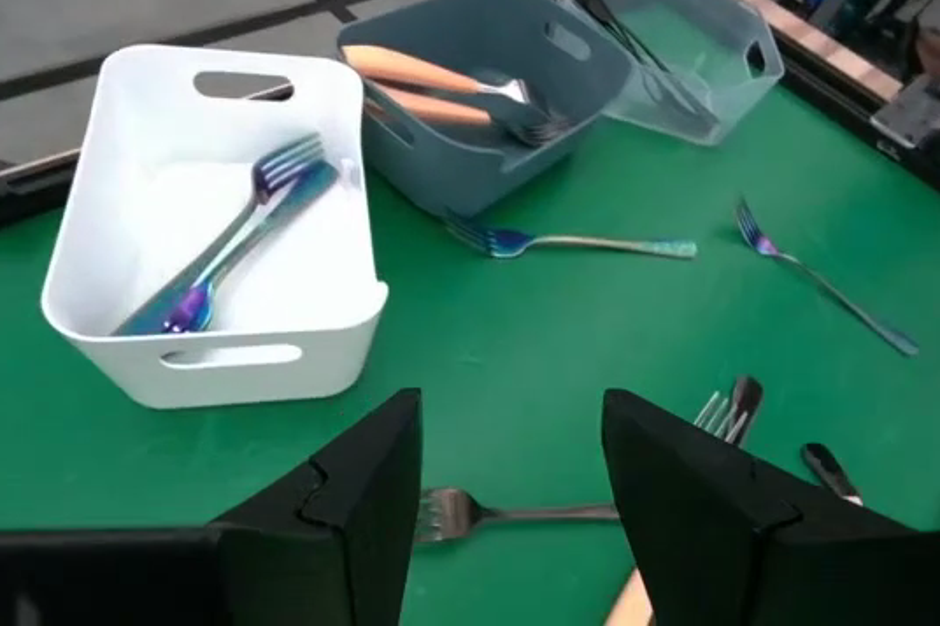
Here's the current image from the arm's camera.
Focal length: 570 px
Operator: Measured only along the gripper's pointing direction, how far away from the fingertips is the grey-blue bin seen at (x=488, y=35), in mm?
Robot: 425
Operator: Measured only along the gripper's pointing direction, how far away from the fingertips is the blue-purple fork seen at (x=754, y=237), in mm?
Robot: 365
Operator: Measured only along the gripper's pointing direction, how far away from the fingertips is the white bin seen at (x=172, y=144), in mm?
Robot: 272
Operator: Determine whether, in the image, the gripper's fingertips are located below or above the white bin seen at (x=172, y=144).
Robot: below
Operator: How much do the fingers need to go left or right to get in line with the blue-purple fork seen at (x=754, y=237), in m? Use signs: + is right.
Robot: +0.230
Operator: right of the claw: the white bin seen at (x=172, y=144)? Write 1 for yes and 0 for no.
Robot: 0
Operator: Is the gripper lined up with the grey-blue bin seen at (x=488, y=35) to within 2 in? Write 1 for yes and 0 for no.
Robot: 0
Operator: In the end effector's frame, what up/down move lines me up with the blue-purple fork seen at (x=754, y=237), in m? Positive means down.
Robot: +0.043
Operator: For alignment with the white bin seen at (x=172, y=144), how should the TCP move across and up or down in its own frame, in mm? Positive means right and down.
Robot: -192, -36
